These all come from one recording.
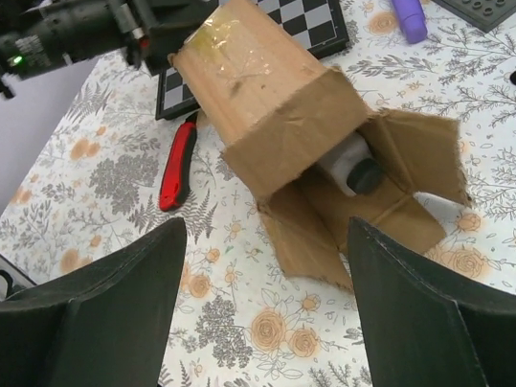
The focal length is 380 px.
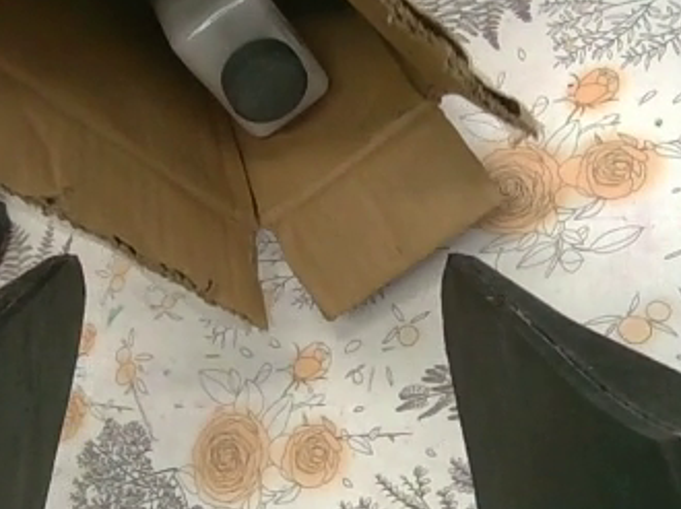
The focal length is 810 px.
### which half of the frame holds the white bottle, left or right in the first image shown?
right

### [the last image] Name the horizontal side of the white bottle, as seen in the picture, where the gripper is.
right

